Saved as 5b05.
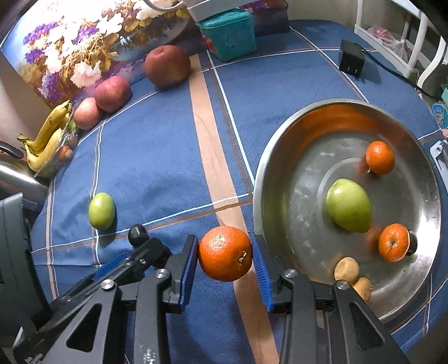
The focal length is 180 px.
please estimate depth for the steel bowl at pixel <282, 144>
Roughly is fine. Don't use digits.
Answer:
six inches
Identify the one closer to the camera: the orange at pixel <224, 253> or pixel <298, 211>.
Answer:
the orange at pixel <224, 253>
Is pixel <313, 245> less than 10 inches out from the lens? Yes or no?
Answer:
yes
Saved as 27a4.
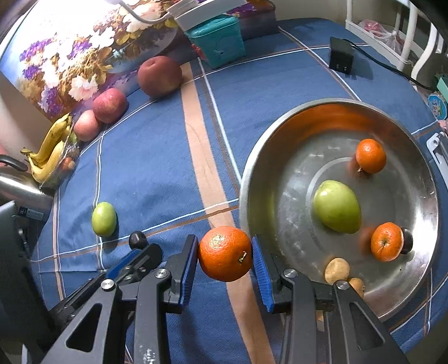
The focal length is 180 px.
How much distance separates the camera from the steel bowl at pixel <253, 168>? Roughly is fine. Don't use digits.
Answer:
six inches
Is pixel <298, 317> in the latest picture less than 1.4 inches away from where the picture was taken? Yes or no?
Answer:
no
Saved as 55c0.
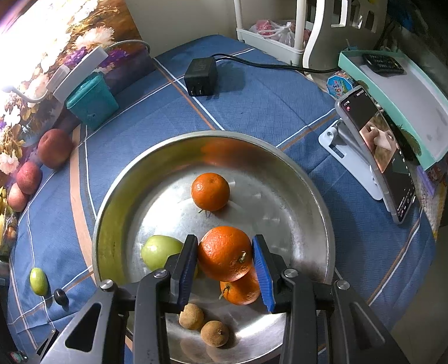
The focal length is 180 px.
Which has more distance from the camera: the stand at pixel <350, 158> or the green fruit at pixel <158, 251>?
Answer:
the stand
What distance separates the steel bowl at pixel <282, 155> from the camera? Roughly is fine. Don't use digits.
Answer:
six inches
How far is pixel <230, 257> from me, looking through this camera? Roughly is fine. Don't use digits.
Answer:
four inches
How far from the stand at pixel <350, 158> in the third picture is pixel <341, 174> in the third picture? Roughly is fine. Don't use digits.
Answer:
one inch
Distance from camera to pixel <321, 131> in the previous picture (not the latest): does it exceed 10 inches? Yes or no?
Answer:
no
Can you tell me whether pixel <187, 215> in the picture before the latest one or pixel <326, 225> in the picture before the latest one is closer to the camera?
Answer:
pixel <326, 225> in the picture before the latest one
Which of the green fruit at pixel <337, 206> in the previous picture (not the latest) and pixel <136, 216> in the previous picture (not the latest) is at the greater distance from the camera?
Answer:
pixel <136, 216> in the previous picture (not the latest)
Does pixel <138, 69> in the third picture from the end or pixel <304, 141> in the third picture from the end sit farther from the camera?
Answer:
pixel <138, 69> in the third picture from the end
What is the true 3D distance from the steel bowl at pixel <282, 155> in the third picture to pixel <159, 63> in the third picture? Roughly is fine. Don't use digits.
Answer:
fourteen inches
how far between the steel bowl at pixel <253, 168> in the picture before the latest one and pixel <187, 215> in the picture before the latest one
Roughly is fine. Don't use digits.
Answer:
four inches
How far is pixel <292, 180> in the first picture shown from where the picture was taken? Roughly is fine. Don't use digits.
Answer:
seven inches
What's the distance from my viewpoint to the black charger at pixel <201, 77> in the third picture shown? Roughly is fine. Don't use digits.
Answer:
nine inches
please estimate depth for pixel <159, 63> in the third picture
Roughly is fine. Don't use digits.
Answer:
thirteen inches
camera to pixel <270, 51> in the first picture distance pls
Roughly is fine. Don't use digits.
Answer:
ten inches
